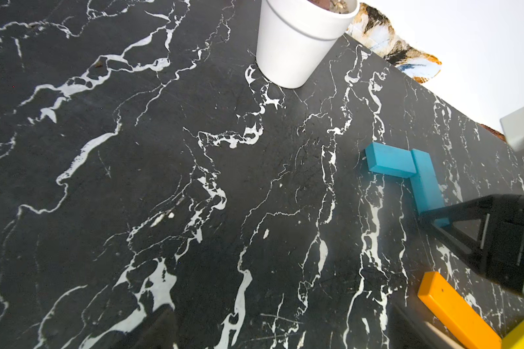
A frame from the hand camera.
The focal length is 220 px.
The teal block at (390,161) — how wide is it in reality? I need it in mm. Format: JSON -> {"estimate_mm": 32}
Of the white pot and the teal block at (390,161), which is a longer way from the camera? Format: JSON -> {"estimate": "teal block"}
